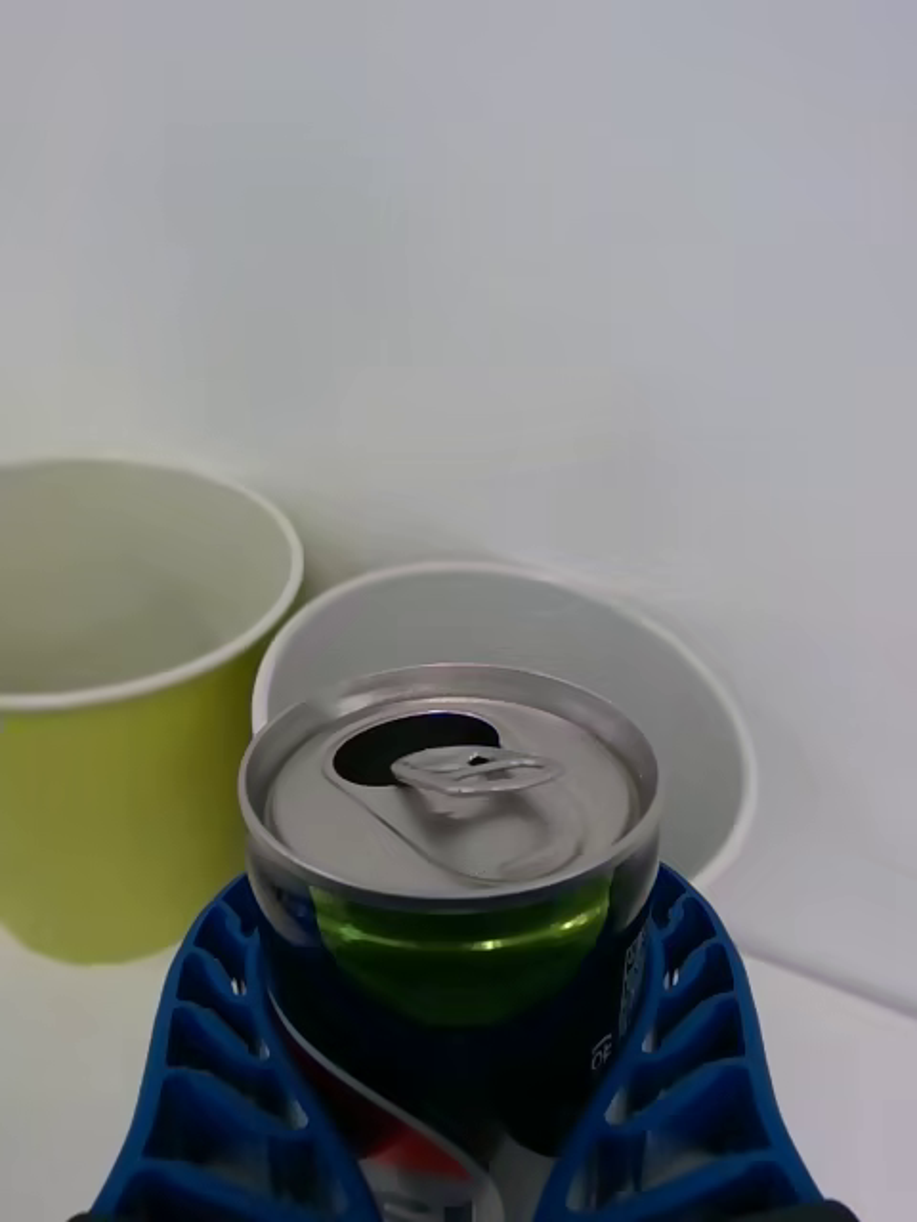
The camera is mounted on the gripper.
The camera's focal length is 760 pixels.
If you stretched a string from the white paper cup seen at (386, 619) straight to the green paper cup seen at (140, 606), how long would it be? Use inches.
Close to 7.3 in.
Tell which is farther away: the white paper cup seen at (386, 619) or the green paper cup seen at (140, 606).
The green paper cup sits farther back.
